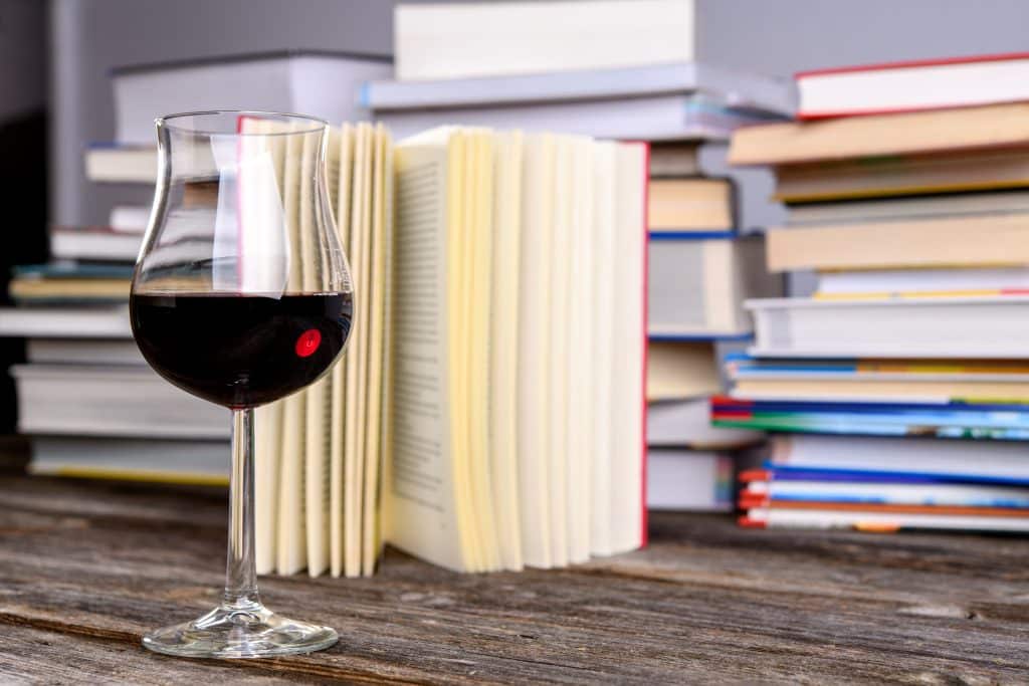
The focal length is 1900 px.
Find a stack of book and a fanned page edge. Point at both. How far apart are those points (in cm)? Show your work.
Stack of book: pixel (693, 324), depth ≈ 102.0 cm
Fanned page edge: pixel (339, 371), depth ≈ 87.3 cm
Difference across the image ≈ 17.8 cm
Depth difference = 102.0 − 87.3 = 14.7 cm
Distance = √(difference across the image² + depth difference²) = √(17.8² + 14.7²) = 23.1 cm
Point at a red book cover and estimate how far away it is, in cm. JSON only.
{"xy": [646, 318], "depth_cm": 92.0}
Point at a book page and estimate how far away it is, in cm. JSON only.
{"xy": [266, 425], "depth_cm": 87.8}
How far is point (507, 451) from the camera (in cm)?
87.4
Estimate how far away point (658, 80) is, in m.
1.004
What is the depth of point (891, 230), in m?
0.962
